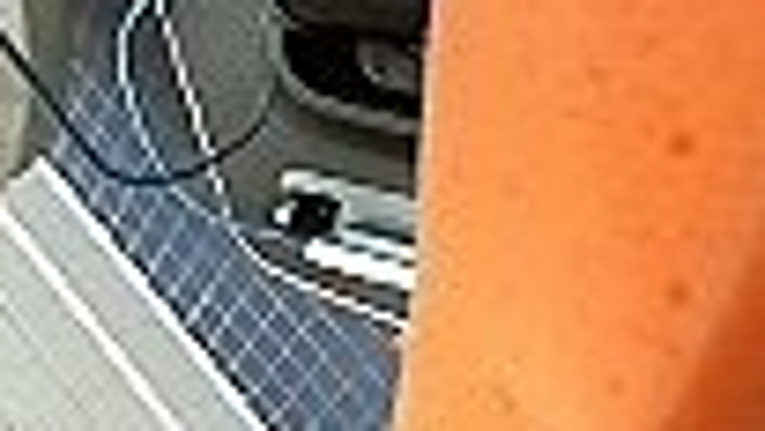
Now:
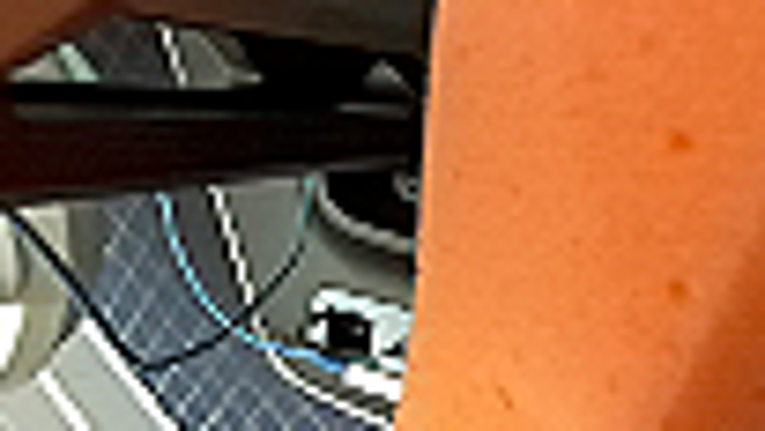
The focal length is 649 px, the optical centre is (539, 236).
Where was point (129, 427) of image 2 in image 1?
[121, 304]
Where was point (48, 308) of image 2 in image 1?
[10, 107]
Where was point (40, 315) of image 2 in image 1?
[2, 113]
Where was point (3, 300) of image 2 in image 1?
out of view
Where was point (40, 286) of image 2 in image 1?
out of view
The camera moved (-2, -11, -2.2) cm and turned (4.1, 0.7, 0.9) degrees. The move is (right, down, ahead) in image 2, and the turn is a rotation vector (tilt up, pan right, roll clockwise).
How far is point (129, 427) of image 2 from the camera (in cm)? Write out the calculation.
Same point in image 1: (121, 304)
Lens distortion: small
Without the rotation = (121, 304) rotated by (-4.1, -0.7, -0.9) degrees = (107, 359)
Disparity in y = 359 - 427 = -68 px
Pixels from centre = 359 - 236 = 123 px
Depth = (focal length * move down - pixels from centre * move ahead) / disparity = (649 * (-11) - 123 * (-2.2)) / (-68) = (-7139 - (-270.6)) / (-68) = -6868.4 / (-68) = 101.0 cm
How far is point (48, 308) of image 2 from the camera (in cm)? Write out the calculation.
Same point in image 1: (10, 107)
Lens distortion: small
Without the rotation = (10, 107) rotated by (-4.1, -0.7, -0.9) degrees = (1, 162)
Disparity in y = 162 - 308 = -146 px
Pixels from centre = 162 - 236 = -74 px
Depth = (focal length * move down - pixels from centre * move ahead) / disparity = (649 * (-11) - (-74) * (-2.2)) / (-146) = (-7139 - 162.8) / (-146) = -7301.8 / (-146) = 50.0 cm
